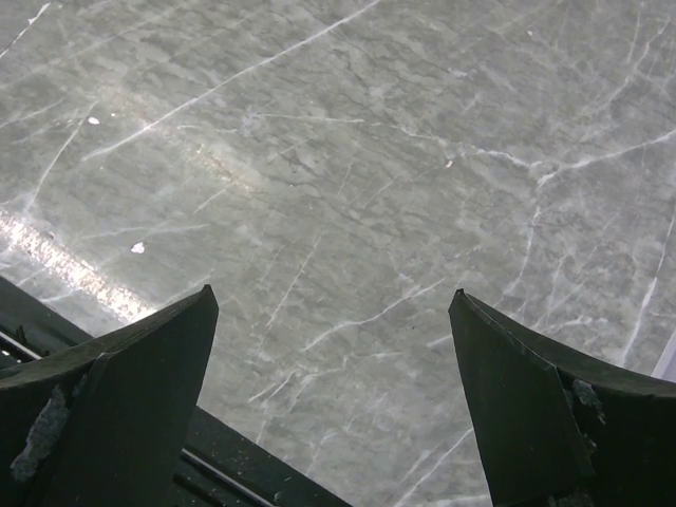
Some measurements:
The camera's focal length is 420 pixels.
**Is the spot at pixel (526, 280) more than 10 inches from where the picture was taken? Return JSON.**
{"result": true}

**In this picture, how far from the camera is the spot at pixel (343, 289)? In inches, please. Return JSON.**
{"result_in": 13}

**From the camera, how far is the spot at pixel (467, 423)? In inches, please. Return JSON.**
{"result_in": 14}

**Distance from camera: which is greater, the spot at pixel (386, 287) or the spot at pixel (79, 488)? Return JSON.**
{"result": "spot at pixel (386, 287)"}

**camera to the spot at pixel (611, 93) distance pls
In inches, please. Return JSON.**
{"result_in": 15}

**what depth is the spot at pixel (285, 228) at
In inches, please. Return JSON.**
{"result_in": 13}

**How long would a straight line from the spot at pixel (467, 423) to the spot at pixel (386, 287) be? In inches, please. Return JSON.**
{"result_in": 5}

